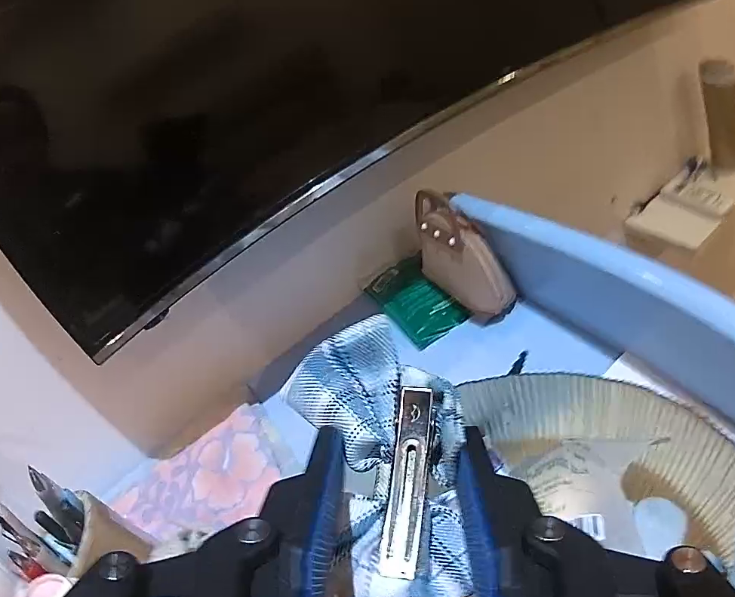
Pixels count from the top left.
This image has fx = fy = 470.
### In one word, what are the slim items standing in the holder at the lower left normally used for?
Writing

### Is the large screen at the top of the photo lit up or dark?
The screen is dark.

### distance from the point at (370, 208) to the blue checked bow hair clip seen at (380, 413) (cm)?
About 38.5 cm apart.

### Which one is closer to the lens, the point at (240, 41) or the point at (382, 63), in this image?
That's the point at (240, 41).

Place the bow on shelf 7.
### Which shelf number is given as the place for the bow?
Shelf 7

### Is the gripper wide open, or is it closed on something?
The gripper is closed on a checked fabric bow with a metal clip.

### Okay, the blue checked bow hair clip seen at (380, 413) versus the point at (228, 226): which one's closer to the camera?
The blue checked bow hair clip seen at (380, 413) is closer to the camera.

